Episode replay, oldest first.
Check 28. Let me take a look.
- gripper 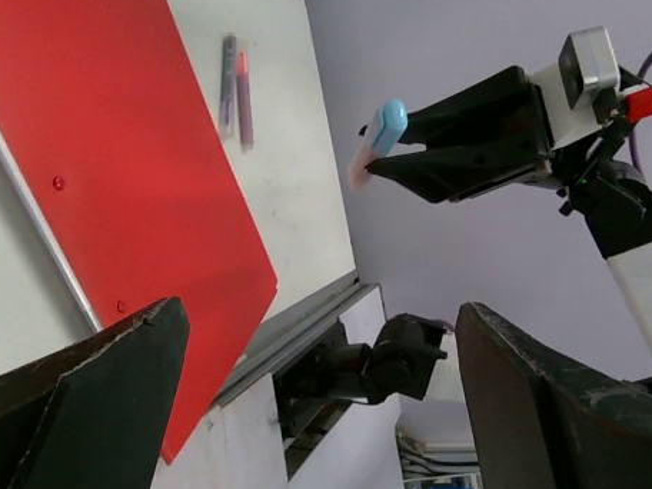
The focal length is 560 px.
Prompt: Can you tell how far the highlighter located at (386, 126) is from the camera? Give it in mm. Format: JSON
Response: {"answer_mm": 364}

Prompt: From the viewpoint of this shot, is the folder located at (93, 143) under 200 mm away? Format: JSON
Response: {"answer": false}

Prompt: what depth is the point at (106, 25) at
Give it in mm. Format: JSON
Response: {"answer_mm": 402}

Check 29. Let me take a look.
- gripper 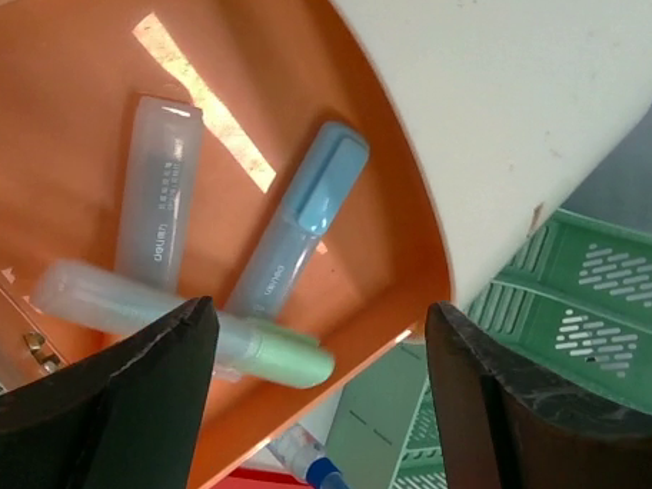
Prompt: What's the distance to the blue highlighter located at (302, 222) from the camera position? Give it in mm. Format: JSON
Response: {"answer_mm": 228}

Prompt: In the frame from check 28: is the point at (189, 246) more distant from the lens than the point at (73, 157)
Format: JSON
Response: {"answer": true}

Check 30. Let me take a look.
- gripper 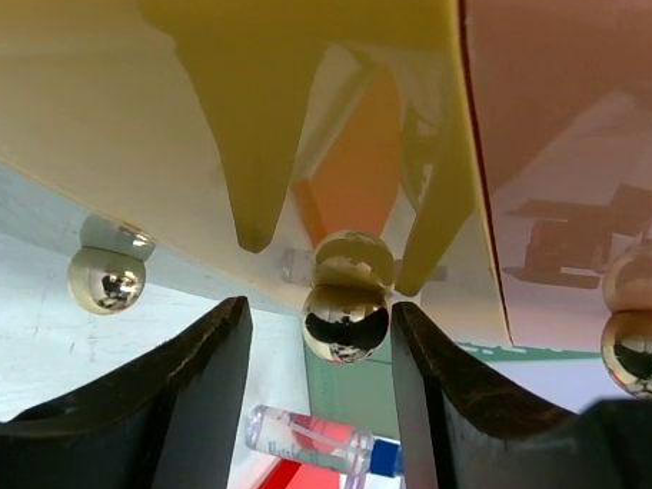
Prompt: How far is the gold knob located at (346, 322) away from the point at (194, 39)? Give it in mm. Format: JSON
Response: {"answer_mm": 88}

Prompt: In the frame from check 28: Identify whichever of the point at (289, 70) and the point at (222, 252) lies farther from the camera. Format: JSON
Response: {"answer": "point at (289, 70)"}

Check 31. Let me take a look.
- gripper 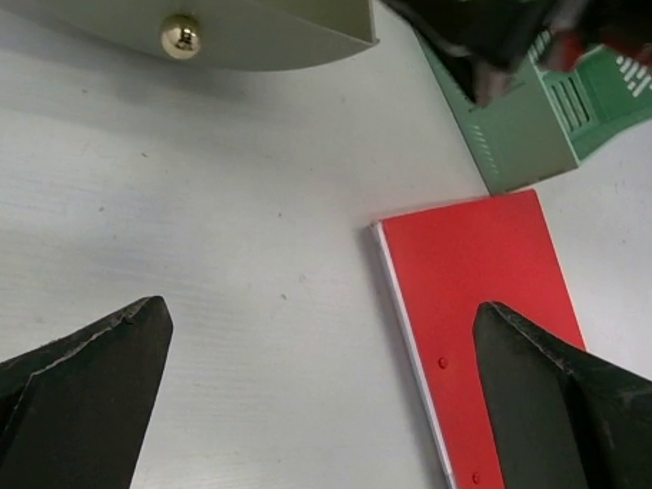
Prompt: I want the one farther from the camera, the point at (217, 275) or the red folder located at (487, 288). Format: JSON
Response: {"answer": "red folder located at (487, 288)"}

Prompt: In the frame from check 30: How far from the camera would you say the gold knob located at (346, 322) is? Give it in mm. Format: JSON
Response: {"answer_mm": 136}

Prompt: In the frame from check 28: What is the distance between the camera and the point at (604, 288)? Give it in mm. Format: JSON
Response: {"answer_mm": 805}

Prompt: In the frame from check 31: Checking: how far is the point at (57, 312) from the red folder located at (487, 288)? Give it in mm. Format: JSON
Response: {"answer_mm": 328}

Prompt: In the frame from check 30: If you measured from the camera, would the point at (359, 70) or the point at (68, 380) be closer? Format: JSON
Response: {"answer": "point at (359, 70)"}

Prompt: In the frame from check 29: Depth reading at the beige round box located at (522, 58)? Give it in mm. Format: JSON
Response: {"answer_mm": 194}

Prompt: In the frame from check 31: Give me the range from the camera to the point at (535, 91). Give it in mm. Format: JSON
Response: {"answer_mm": 451}

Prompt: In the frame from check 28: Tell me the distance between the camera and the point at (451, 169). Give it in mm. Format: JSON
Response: {"answer_mm": 415}

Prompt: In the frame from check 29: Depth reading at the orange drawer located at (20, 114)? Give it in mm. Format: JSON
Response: {"answer_mm": 172}

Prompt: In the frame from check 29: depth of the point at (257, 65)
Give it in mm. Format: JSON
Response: {"answer_mm": 207}

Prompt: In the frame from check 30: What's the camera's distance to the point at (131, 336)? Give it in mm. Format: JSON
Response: {"answer_mm": 274}

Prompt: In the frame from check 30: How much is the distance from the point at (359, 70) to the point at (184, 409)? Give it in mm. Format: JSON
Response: {"answer_mm": 62}

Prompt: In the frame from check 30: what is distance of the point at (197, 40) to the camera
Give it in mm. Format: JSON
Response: {"answer_mm": 61}

